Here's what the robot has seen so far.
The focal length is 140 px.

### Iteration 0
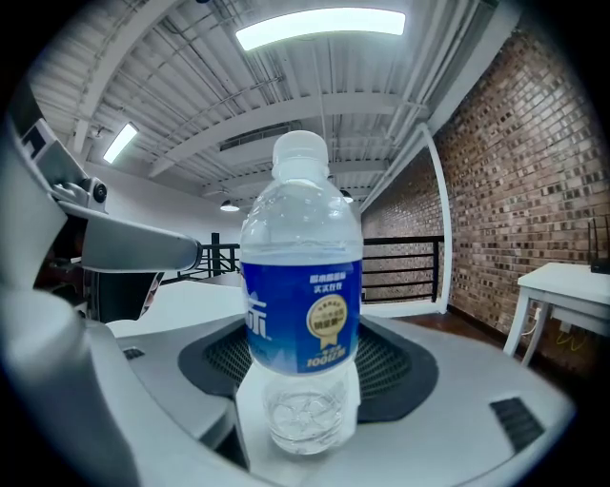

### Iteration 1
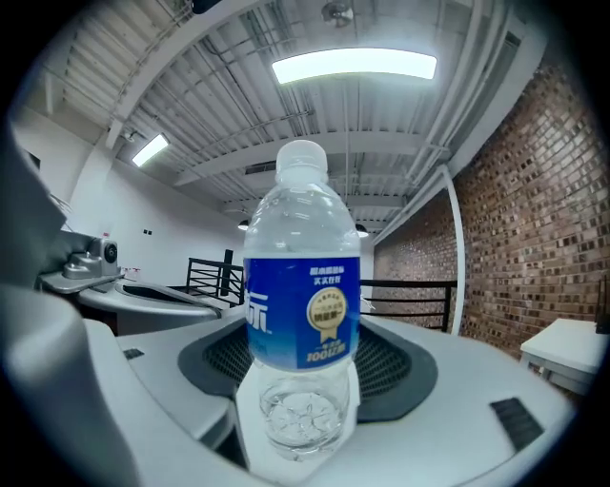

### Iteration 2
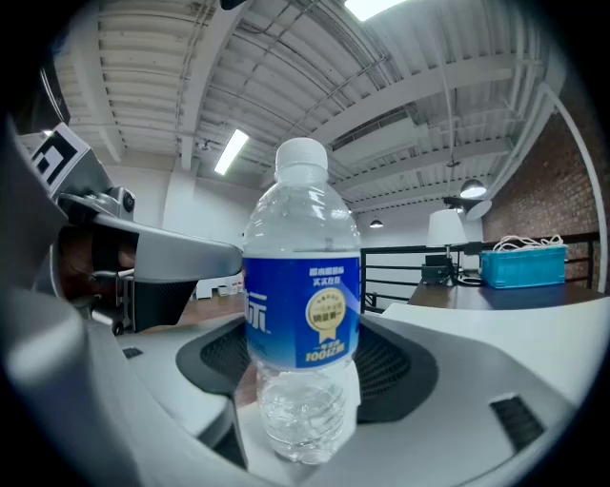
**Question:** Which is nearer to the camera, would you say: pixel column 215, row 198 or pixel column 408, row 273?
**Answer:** Pixel column 215, row 198 is closer.

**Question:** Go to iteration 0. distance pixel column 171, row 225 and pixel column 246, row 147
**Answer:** Roughly 278 cm in a straight line.

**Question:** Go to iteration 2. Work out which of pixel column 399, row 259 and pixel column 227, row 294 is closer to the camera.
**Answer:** Pixel column 227, row 294 is closest.

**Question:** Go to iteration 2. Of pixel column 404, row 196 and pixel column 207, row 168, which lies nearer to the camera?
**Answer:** It's pixel column 207, row 168.

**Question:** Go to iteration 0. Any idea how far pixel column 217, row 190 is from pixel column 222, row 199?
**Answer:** Around 101 cm, point to point.

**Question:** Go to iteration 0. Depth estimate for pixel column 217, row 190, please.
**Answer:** It's roughly 362 cm from the lens.

